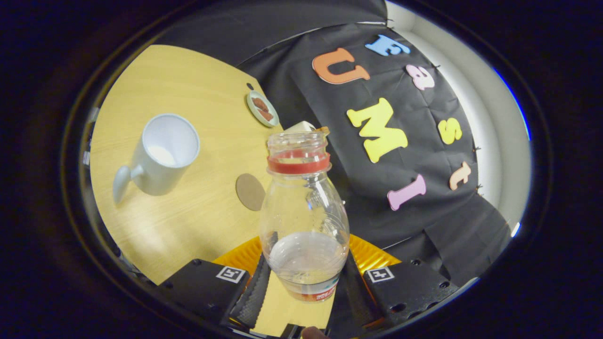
### Distance of the bottle located at column 304, row 221 from the lens in inches? Number only.
3.3

### Depth of the table located at column 189, row 225 from the viewer in inches? Number only.
6.9

### Answer this for the image: the surface at column 386, row 185 closer to the camera than the small dish located at column 262, row 108? Return a boolean.
False

### hey which is further back, the round coaster located at column 250, row 191 or the surface at column 384, row 88
surface at column 384, row 88

### the depth at the surface at column 408, row 127 in inches? Number only.
28.2

